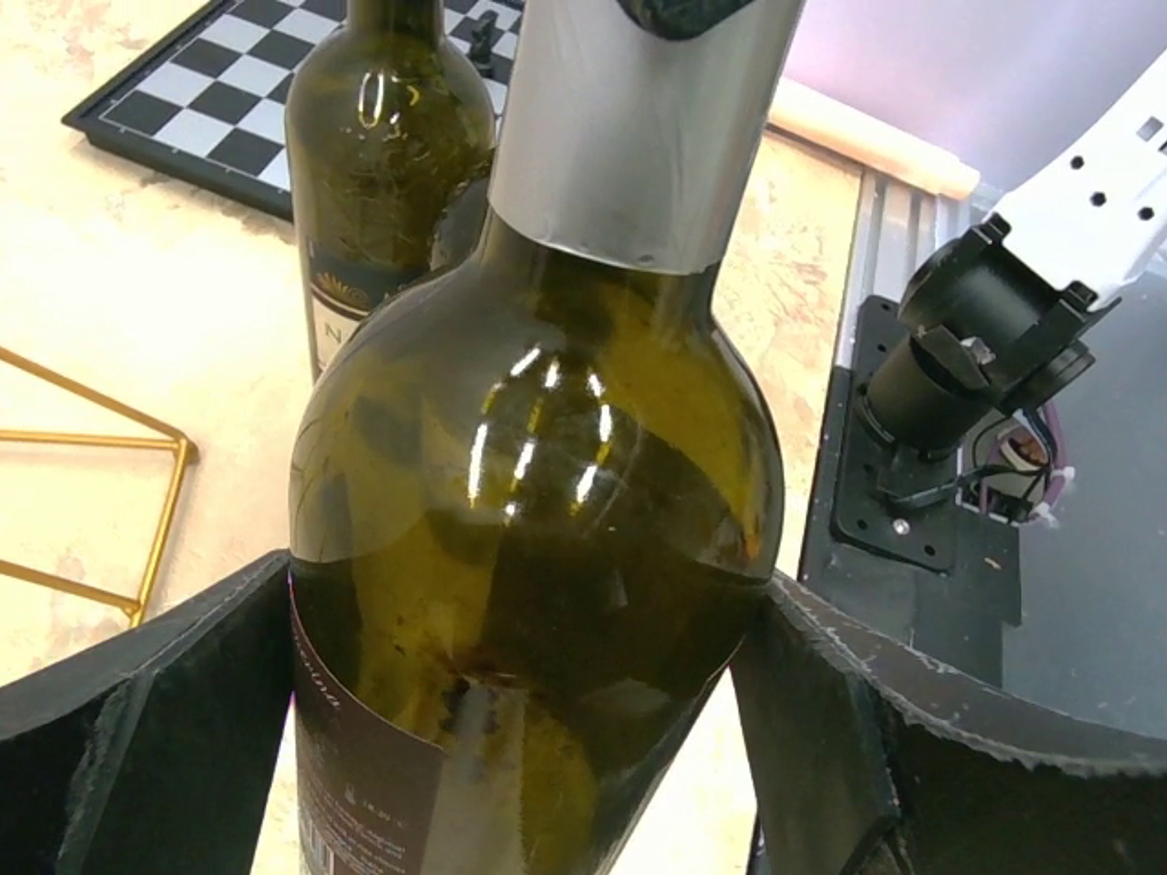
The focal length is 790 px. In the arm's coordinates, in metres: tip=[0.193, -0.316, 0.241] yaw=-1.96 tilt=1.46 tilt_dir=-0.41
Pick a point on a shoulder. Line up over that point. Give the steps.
Shoulder: at (537, 529)
Going straight down, the gripper lands at: (513, 572)
Gap right in the picture ~ -0.003 m
Gap up in the picture ~ -0.019 m (as if seen from straight overhead; perspective puts the point's pixel above the landing spot)
Picture right, in the arm's axes = (cos(yaw), sin(yaw)) = (cos(-1.96), sin(-1.96)) = (-0.379, -0.925)
Picture up, in the arm's axes = (-sin(yaw), cos(yaw)) = (0.925, -0.379)
Move = gap right * picture right + gap up * picture up = -0.003 * (-0.379, -0.925) + (-0.019) * (0.925, -0.379) = (-0.016, 0.010) m
New position = tip + move = (0.193, -0.316) + (-0.016, 0.010) = (0.177, -0.306) m
Length of the move = sqrt((-0.016)**2 + 0.010**2) = 0.019 m
Already lined up (within 0.02 m)? 0.019 < 0.02, so yes
